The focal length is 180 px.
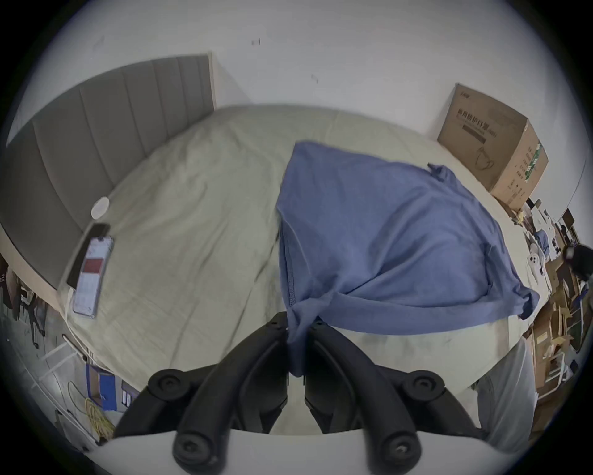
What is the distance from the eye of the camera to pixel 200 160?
0.356 meters

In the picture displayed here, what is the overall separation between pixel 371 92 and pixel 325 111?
1.161 feet

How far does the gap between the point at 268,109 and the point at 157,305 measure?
2.947 ft

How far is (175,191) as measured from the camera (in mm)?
285

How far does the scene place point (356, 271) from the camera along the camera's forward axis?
7.52 inches

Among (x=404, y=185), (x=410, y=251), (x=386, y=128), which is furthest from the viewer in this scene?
(x=386, y=128)

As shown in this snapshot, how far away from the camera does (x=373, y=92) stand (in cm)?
72.2

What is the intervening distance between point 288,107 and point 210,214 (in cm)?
83.0

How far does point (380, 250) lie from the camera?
0.700ft

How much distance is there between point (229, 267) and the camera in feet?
0.659

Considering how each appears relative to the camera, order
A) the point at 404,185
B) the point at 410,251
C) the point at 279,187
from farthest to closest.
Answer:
the point at 404,185
the point at 279,187
the point at 410,251

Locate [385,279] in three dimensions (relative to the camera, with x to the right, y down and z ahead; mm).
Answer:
(103, 48, 182)

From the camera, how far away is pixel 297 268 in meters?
0.194

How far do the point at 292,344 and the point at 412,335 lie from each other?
165mm

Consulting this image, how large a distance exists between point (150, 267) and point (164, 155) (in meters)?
0.409

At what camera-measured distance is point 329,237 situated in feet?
0.739

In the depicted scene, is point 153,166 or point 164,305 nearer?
point 164,305

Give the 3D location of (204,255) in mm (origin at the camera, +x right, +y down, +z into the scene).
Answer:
(-121, 22, 209)

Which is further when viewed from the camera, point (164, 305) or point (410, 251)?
point (410, 251)

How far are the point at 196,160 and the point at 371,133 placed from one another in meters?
0.622

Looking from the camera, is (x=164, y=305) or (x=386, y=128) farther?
(x=386, y=128)

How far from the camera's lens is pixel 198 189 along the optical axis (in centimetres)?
29.1

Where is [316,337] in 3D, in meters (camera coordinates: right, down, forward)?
(0.009, 0.047, 0.075)
